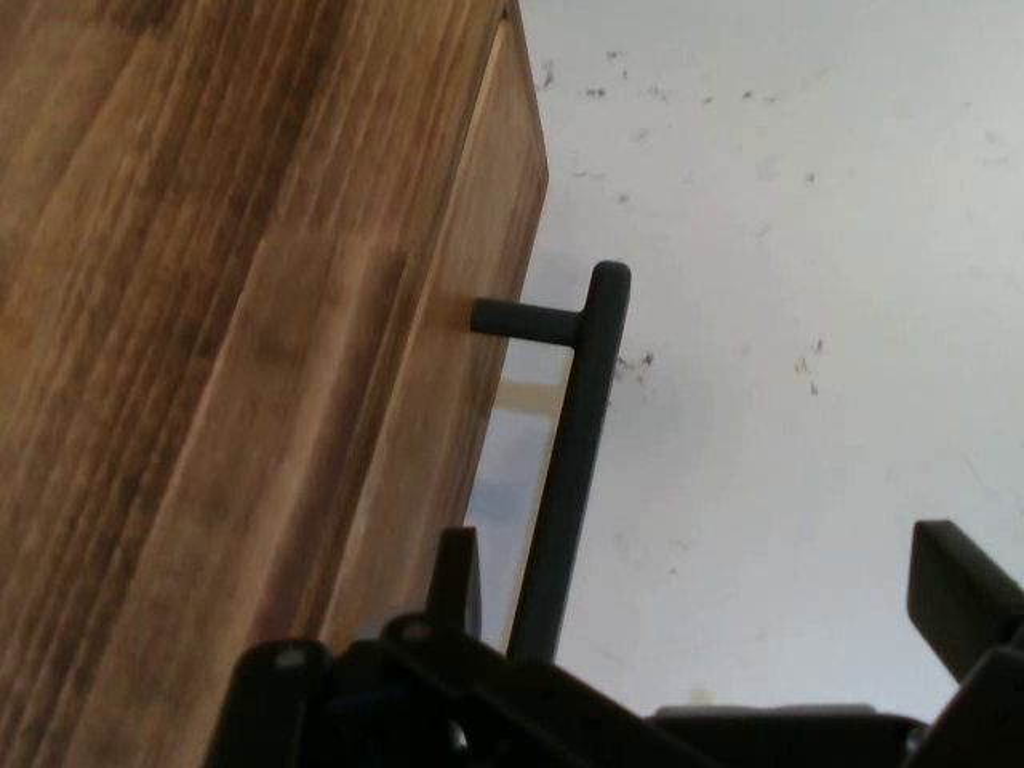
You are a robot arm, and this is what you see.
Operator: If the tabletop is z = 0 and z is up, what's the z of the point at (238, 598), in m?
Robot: 0.136 meters
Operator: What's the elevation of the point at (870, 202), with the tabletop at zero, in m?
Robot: 0.000 meters
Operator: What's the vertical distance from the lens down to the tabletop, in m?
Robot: 0.377 meters
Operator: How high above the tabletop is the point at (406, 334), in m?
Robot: 0.127 meters
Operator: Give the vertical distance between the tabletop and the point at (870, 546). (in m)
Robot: 0.000 meters
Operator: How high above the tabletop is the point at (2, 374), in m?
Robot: 0.137 meters
